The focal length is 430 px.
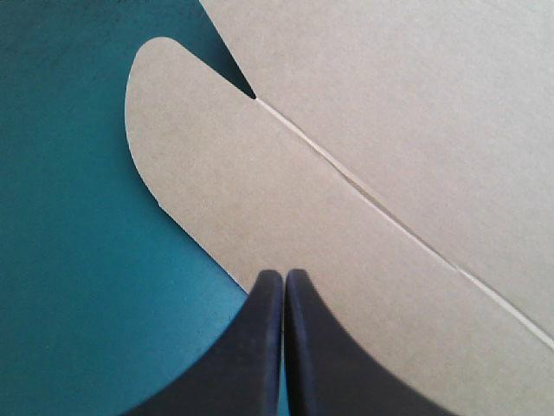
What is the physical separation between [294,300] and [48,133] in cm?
29.6

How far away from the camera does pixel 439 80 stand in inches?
10.97

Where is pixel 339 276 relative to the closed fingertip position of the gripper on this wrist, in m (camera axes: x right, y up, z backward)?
(0.038, -0.023, -0.143)

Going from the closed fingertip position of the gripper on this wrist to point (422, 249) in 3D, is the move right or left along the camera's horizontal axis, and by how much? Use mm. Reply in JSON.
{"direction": "right", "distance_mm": 86}

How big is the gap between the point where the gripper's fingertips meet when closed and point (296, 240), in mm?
154

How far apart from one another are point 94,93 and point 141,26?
71mm

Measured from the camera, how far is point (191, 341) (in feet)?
0.876

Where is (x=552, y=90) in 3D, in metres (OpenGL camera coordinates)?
(0.170, 0.060, -0.266)

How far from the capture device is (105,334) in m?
0.271

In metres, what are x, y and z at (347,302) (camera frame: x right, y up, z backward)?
(0.044, -0.070, -0.261)

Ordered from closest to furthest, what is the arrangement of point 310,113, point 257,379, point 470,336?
point 257,379, point 470,336, point 310,113

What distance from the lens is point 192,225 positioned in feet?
0.960

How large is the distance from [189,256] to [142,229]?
0.128 ft

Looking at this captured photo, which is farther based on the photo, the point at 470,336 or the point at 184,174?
the point at 184,174

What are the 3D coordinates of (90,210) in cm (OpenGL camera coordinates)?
(-13.0, -1.6, -30.2)

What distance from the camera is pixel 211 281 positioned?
28.0 cm

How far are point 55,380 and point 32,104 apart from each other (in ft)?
0.673

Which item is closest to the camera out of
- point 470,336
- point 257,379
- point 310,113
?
point 257,379

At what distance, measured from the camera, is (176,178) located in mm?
304

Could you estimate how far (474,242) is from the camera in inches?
9.88

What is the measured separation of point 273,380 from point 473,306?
0.685 ft

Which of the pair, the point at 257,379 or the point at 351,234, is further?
the point at 351,234

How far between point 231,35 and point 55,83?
0.491ft

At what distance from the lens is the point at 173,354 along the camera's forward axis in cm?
26.5

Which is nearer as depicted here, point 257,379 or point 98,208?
point 257,379

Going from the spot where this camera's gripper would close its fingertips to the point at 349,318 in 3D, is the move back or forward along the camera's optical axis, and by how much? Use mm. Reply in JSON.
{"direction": "forward", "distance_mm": 136}

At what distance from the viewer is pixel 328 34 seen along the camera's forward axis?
0.299m
